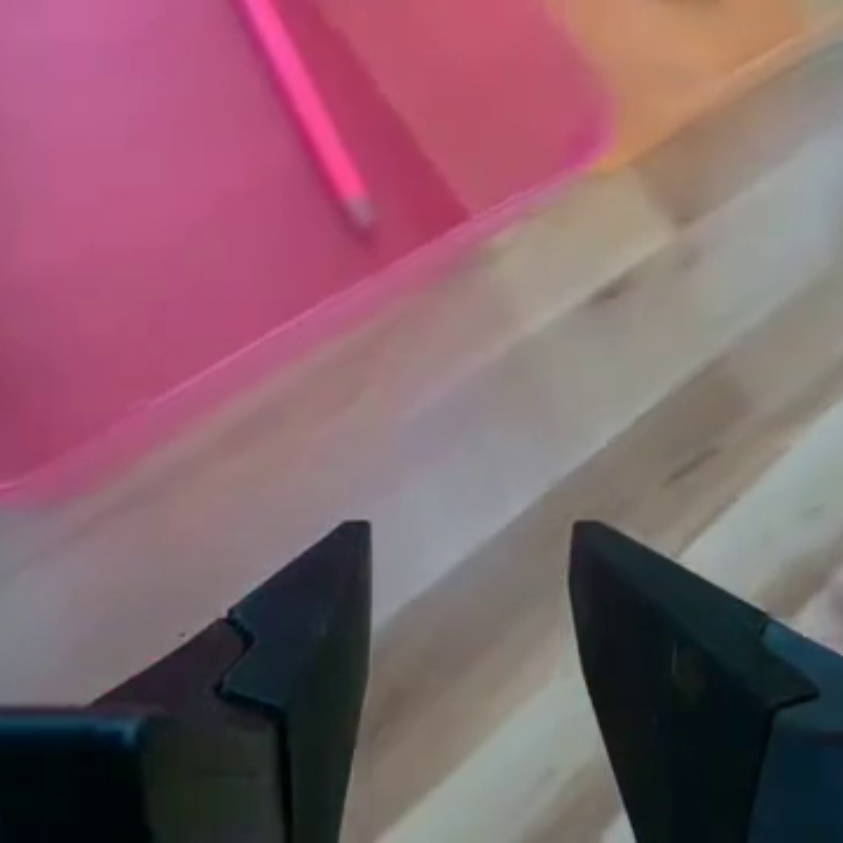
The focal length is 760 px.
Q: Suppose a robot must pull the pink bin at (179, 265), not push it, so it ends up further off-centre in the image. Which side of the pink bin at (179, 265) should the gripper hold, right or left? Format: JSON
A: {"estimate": "left"}
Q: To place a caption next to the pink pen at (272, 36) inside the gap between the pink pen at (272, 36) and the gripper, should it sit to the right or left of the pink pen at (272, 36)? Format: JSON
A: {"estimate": "right"}
